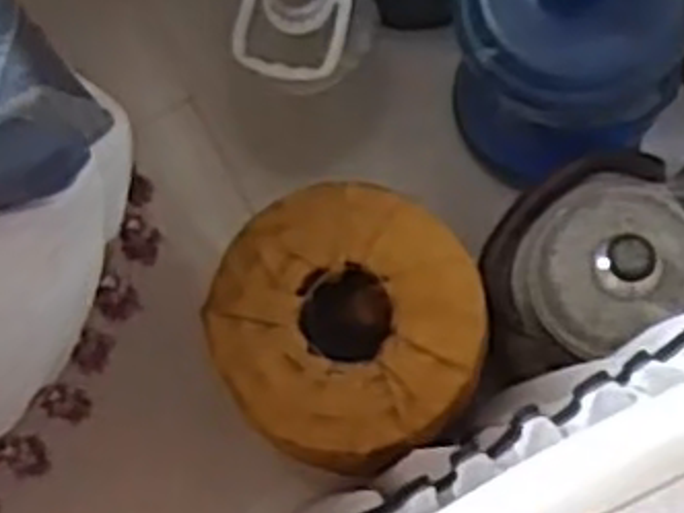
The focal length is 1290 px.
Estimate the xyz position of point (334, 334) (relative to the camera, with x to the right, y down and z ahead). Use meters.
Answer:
(-0.006, 0.062, 1.020)

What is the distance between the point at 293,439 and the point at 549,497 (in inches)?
23.49

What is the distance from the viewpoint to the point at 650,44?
3.544ft

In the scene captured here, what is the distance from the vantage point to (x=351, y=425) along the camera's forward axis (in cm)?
100.1

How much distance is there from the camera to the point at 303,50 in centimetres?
110.2

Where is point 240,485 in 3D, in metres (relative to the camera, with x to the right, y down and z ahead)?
(-0.148, 0.333, 1.864)

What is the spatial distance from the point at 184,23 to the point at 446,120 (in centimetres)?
35.9

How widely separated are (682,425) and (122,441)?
1.42m

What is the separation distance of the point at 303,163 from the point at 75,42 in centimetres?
36.1

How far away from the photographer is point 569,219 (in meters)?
1.12

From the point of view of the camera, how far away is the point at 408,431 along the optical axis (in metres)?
1.00

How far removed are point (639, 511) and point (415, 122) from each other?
914 mm

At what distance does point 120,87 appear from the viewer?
4.969 ft

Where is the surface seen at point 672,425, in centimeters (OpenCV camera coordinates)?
(11.4, 5.8, 44.4)

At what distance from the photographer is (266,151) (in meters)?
1.31

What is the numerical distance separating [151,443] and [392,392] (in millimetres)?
882

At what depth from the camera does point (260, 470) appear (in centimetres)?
187.1

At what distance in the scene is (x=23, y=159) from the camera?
0.56 m
